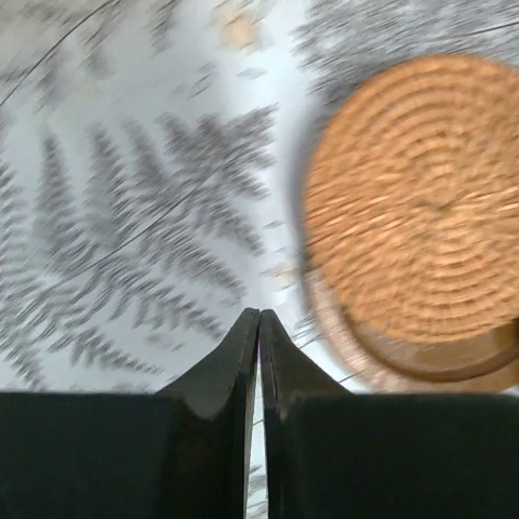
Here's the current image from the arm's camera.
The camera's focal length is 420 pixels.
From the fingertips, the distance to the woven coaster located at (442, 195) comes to 7.7 cm.
